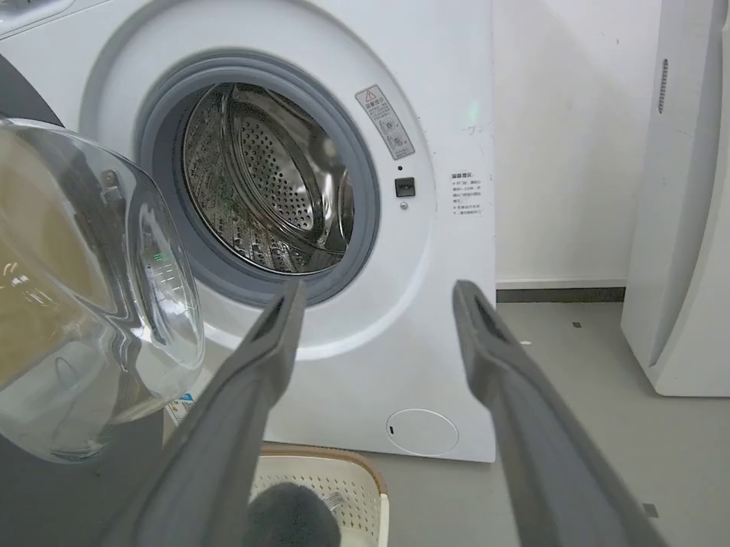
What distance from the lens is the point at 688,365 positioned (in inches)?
23.69

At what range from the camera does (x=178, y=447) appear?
6.3cm

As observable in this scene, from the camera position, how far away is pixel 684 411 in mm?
623

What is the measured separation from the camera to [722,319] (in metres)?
0.542

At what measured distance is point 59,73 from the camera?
1.475 ft

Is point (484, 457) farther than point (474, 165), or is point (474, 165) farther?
point (484, 457)

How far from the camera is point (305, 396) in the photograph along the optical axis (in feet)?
1.992

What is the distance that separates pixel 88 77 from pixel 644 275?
909 millimetres

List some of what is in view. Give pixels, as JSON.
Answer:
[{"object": "clear glass bowl", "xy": [39, 281]}]

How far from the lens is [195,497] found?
5.6 cm

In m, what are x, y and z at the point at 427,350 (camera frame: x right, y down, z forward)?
(0.085, 0.105, 0.506)

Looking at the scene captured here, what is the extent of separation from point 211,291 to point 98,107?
280 millimetres

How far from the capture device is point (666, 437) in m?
0.592

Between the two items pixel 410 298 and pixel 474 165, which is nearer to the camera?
pixel 474 165

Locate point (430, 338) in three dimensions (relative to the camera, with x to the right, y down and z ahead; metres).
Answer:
(0.086, 0.086, 0.495)

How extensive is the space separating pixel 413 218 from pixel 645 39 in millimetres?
652

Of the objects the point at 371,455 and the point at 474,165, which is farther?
the point at 371,455

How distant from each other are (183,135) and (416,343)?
0.422m
